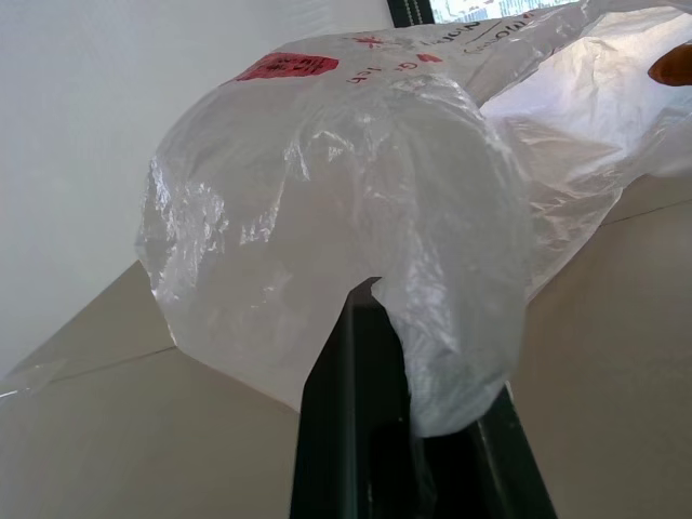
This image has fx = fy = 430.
Query: What is the distance between the camera and point [323, 68]?
1) 17.5 centimetres
2) 8.7 centimetres
Result: 1
Query: What is the distance between the camera and point [673, 362]?
1) 14.5 centimetres
2) 8.6 centimetres
3) 5.2 centimetres
4) 24.3 centimetres
Result: 1
Query: What is the distance between the camera and point [609, 367]?
1) 15.2 centimetres
2) 7.9 centimetres
Result: 1
Query: What is the distance between the camera and point [527, 18]?
1) 42.9 centimetres
2) 23.6 centimetres
3) 13.0 centimetres
Result: 2
Query: What is the distance between the camera and point [684, 387]?
1) 6.9 centimetres
2) 26.4 centimetres
3) 13.5 centimetres
4) 3.5 centimetres
Result: 3
Query: What is the distance between the camera and point [491, 60]?
1) 34.9 centimetres
2) 19.3 centimetres
Result: 2
Query: How far is point [650, 361] from point [323, 68]?
1) 50.8 centimetres
2) 29.0 centimetres
3) 9.4 centimetres
4) 16.5 centimetres
Result: 4
Query: Is point [650, 361] more than 6.4 centimetres from where the picture was taken?
1) Yes
2) No
Result: 1
